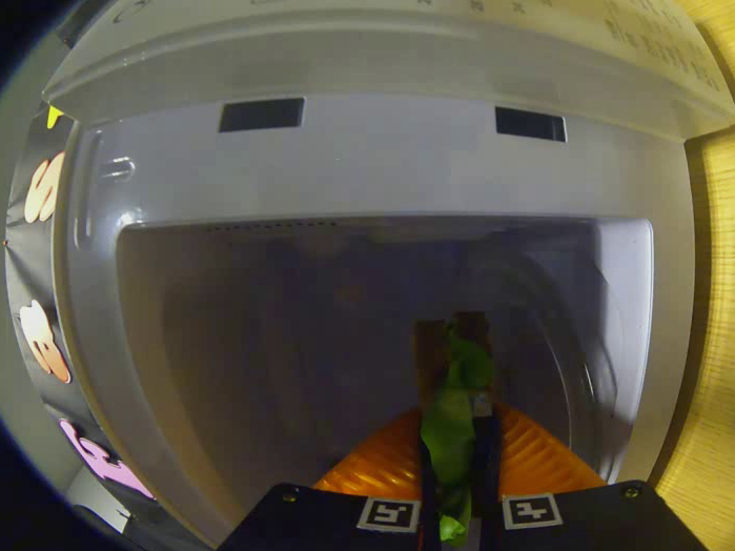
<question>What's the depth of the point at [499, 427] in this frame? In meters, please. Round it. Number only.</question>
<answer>0.10</answer>
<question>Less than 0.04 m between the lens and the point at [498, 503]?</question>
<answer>No.</answer>
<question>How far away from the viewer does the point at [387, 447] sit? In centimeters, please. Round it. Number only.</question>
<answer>10</answer>
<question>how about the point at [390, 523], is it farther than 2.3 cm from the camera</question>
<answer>Yes.</answer>
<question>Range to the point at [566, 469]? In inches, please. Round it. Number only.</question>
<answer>3</answer>
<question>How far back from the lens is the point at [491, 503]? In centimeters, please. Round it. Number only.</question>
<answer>6</answer>
